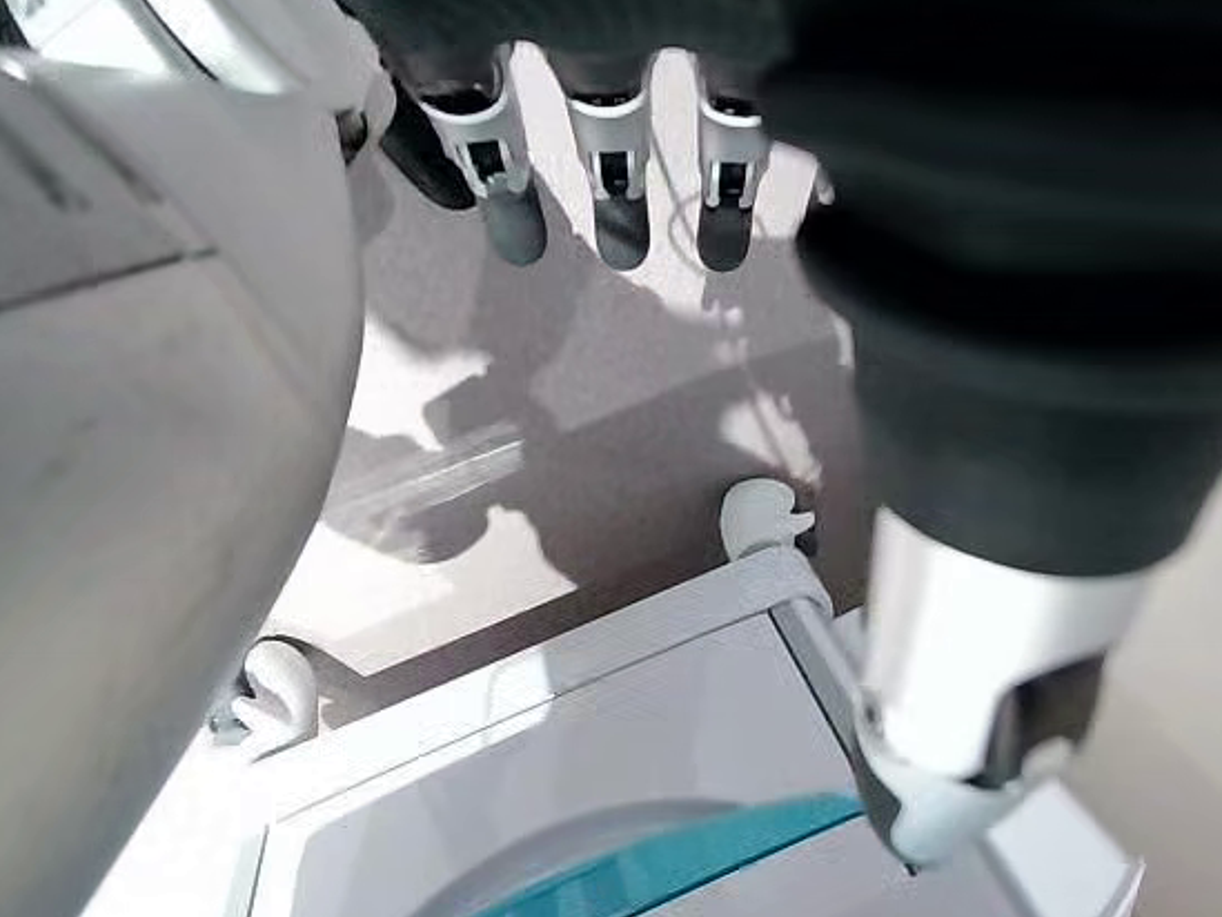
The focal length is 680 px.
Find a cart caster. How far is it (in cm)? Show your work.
Pixel: (760, 521)
Opposite edges: (720, 525), (794, 506)
Size in the image = sqrt((794 - 720)^2 + (525 - 506)^2) = 76 px
Real size: about 8.7 cm
Distance from the camera = focal length * real size / size in the image = 680 * 8.7 / 76 = 77.8 cm
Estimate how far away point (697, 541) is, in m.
0.808
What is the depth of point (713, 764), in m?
0.529
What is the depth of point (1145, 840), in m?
0.632
